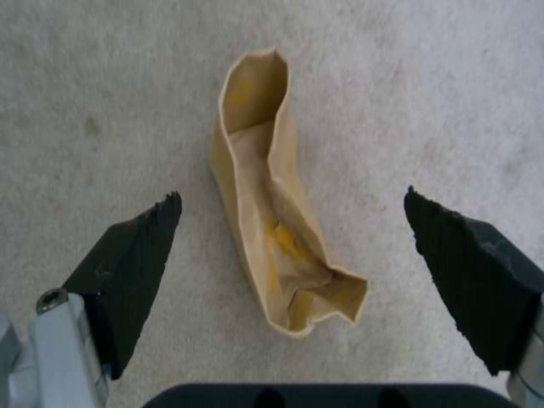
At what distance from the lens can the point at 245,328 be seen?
0.760 ft

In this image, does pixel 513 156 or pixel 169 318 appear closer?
pixel 169 318

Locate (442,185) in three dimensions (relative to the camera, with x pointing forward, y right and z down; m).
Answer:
(0.382, 0.236, -0.020)

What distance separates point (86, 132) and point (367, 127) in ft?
0.95

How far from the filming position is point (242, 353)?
0.744ft

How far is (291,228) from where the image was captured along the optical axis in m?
0.24

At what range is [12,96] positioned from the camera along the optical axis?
0.19 m

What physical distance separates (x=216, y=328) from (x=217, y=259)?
0.04 m

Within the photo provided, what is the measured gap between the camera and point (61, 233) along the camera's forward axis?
0.621 feet

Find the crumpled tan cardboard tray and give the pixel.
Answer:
(272, 199)

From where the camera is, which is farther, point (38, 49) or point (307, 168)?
point (307, 168)

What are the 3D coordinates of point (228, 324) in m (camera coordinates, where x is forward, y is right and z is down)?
(0.226, -0.037, 0.075)

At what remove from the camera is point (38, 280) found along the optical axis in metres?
0.18

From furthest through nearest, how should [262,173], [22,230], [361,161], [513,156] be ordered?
1. [513,156]
2. [361,161]
3. [262,173]
4. [22,230]

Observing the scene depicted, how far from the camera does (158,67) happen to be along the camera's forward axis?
24.0 cm

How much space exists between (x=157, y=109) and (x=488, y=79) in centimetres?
56.5

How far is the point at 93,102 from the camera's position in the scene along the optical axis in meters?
0.21

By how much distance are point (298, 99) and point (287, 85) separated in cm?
9.0
